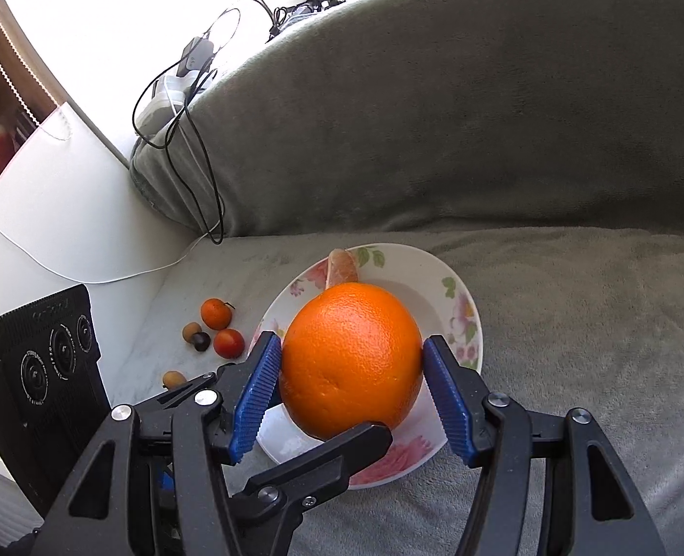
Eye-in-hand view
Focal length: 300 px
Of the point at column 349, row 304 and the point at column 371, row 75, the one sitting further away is the point at column 371, row 75.
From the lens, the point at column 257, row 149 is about 10.8 inches away.
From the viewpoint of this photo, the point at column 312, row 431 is 4.2 inches away.
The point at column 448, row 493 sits 5.3 inches from the camera.
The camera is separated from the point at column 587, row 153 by 5.6 inches.
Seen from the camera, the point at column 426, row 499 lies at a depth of 5.4 inches.
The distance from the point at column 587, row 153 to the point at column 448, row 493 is 9.3 inches.
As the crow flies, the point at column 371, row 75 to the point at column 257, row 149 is 5.8 inches.
